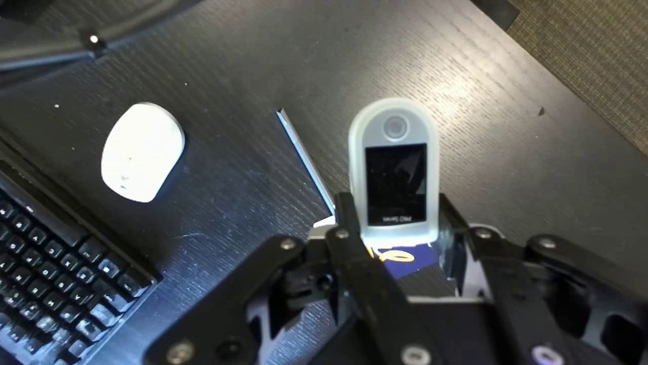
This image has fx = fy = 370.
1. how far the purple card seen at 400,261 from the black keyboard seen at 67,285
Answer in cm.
33.0
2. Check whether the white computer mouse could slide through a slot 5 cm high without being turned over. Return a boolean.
true
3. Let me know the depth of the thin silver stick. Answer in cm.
38.5
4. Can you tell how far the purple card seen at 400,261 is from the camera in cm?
39.9
